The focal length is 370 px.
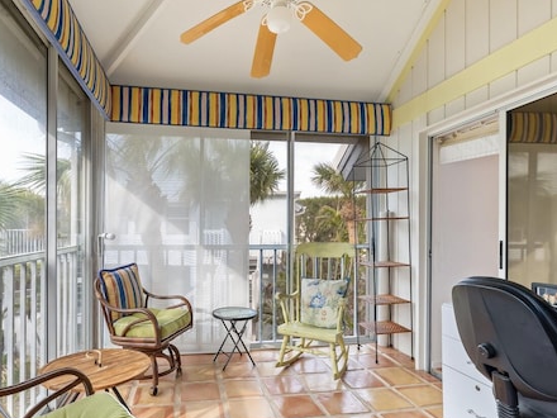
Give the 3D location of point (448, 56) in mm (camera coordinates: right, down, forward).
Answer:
(1291, -1167, 3110)

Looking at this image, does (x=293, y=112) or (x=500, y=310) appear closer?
(x=500, y=310)

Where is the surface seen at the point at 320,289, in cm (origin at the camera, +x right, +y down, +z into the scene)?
(36, 72, 335)

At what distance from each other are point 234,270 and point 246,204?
0.64m

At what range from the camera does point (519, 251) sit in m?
2.51

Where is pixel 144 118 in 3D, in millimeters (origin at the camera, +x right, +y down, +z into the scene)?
(-1220, -817, 3323)

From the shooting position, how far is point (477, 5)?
283cm

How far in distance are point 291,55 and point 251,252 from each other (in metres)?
1.84

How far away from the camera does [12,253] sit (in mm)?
1760

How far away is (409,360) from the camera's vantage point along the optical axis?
11.4 ft

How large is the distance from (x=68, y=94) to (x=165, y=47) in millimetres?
860

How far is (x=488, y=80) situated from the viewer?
2.72m

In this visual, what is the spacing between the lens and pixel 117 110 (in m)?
3.25

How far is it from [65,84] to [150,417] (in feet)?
7.64

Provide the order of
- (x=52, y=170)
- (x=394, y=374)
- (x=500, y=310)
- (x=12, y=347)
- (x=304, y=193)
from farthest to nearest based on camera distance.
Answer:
1. (x=304, y=193)
2. (x=394, y=374)
3. (x=52, y=170)
4. (x=12, y=347)
5. (x=500, y=310)

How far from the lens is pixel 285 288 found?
3771 millimetres

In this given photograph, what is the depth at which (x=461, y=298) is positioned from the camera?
1.50 m

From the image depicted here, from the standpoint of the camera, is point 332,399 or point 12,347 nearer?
point 12,347

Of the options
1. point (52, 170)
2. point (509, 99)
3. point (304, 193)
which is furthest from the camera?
point (304, 193)

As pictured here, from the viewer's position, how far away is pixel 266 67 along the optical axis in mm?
2272

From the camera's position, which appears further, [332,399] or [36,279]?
[332,399]

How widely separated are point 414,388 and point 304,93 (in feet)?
8.90

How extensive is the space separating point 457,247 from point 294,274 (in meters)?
1.44
